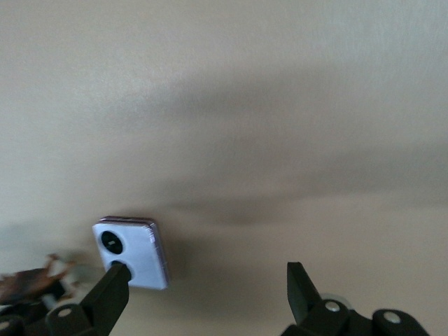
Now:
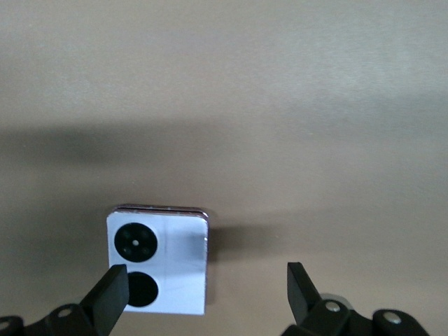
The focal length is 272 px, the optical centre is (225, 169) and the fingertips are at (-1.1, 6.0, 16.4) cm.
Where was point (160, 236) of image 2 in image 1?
[125, 239]
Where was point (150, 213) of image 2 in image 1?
[116, 224]
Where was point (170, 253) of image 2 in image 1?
[134, 249]
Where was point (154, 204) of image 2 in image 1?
[124, 215]
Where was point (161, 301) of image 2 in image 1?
[137, 278]
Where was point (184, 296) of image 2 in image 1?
[151, 276]
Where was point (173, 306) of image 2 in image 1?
[146, 282]
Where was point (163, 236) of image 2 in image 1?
[127, 239]
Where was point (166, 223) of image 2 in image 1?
[126, 231]
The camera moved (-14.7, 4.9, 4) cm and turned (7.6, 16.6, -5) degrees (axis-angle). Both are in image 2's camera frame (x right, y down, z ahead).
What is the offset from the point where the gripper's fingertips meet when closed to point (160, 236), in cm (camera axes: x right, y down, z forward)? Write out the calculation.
In image 1: (125, 239)
Lens distortion: small
Corrected for the turn = (125, 239) rotated by (-7.6, -16.6, 5) degrees = (4, 281)
Disparity in x = 4 - 160 = -156 px
Pixels from centre = 4 - 225 = -221 px
Depth = (focal length * move right - pixels from centre * move ahead) / disparity = (272 * (-14.7) - (-221) * 4) / (-156) = (-3998.4 - (-884)) / (-156) = -3114.4 / (-156) = 20.0 cm
Right of the camera = (x - centre x) * depth / focal length = (160 - 225) * 20.0 / 272 = -4.8 cm
Down from the camera = (y - centre y) * depth / focal length = (236 - 169) * 20.0 / 272 = 4.9 cm
Offset = (right, down, depth) - fingertips = (-4.8, 4.9, 20.0) - (-1.1, 6.0, 16.4) = (-3.7, -1.1, 3.6) cm
Is that point where the fingertips would close? no
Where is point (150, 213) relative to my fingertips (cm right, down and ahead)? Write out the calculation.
In image 1: (116, 224)
Lens distortion: small
Corrected for the turn = (116, 224) rotated by (-7.6, -16.6, 5) degrees = (-6, 262)
Disparity in x = -6 - 150 = -156 px
Pixels from centre = -6 - 225 = -231 px
Depth = (focal length * move right - pixels from centre * move ahead) / disparity = (272 * (-14.7) - (-231) * 4) / (-156) = (-3998.4 - (-924)) / (-156) = -3074.4 / (-156) = 19.7 cm
Right of the camera = (x - centre x) * depth / focal length = (150 - 225) * 19.7 / 272 = -5.4 cm
Down from the camera = (y - centre y) * depth / focal length = (213 - 169) * 19.7 / 272 = 3.2 cm
Offset = (right, down, depth) - fingertips = (-5.4, 3.2, 19.7) - (-1.1, 6.0, 16.4) = (-4.3, -2.8, 3.3) cm
Is that point where the fingertips would close? no
